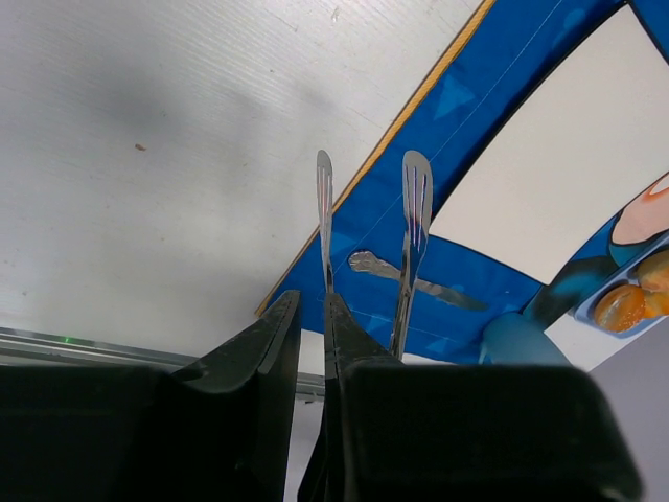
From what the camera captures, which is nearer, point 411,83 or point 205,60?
point 205,60

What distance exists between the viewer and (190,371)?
0.255 feet

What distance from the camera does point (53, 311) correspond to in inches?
13.68

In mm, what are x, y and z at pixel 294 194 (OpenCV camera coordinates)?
(-26, -49, 332)

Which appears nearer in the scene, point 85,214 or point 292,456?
point 85,214

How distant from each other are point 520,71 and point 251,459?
1.088ft

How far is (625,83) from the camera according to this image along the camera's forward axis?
1.064ft

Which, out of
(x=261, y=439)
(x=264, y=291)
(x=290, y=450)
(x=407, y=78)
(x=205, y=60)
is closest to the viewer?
(x=261, y=439)

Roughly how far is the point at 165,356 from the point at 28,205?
0.203 metres

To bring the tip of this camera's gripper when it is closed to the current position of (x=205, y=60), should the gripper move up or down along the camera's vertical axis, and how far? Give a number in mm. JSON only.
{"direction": "up", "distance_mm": 136}

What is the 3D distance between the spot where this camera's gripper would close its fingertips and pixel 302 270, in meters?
0.241

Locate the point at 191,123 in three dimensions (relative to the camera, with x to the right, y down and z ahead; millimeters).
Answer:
(-90, -88, 274)

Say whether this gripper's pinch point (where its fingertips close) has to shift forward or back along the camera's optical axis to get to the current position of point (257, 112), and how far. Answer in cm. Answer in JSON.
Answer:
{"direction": "forward", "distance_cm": 13.1}

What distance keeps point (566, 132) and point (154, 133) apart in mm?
326

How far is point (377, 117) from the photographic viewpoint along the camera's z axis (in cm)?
30.5

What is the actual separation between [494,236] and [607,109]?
14.1 cm

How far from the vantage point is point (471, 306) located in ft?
1.657

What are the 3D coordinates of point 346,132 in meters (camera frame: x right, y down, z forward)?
(0.015, -0.092, 0.307)

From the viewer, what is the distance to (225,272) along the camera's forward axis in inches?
14.53

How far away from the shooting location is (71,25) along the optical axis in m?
0.222

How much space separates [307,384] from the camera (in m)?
0.532

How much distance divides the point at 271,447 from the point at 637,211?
53.6 cm

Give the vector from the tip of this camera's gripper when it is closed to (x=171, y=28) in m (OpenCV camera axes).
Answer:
(-0.084, -0.147, 0.085)

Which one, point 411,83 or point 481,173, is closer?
point 411,83

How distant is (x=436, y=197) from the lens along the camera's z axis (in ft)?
1.198

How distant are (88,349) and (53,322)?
0.153 feet

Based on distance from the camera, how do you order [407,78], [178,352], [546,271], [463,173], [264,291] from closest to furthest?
1. [407,78]
2. [463,173]
3. [264,291]
4. [178,352]
5. [546,271]
